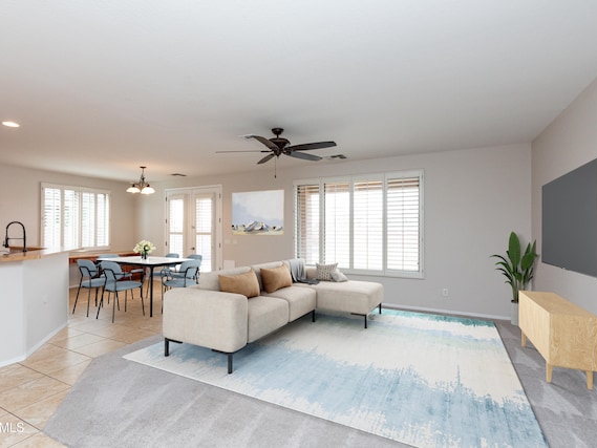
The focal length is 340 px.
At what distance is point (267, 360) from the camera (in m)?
3.53

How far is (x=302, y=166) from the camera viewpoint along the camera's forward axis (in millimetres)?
6810

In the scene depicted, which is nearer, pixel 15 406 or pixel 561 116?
pixel 15 406

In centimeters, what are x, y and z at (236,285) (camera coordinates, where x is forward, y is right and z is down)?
(390, -73, 72)

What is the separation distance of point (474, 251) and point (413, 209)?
3.75 ft

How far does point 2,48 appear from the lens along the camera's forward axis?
2.30m

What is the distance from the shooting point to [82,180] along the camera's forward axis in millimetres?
7755

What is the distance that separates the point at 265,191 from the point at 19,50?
516 centimetres

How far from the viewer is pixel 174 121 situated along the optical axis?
3955mm

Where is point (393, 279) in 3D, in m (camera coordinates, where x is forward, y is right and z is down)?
(6.05, 1.68, 0.98)

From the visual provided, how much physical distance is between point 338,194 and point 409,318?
2561 mm

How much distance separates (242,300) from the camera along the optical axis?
3334mm

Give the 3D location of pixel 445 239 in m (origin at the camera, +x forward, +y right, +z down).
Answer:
(5.68, 2.42, 0.26)

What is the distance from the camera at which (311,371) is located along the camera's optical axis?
10.7 ft

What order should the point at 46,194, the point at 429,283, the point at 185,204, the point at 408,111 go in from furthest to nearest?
1. the point at 185,204
2. the point at 46,194
3. the point at 429,283
4. the point at 408,111

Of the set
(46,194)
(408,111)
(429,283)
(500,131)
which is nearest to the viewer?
(408,111)

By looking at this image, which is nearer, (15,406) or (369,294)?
(15,406)

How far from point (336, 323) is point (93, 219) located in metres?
6.56

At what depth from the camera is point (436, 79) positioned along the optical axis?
2.96 m

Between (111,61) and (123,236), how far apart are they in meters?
7.31

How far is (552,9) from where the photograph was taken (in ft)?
6.71

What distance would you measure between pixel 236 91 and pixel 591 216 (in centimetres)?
333

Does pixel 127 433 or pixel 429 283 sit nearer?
pixel 127 433
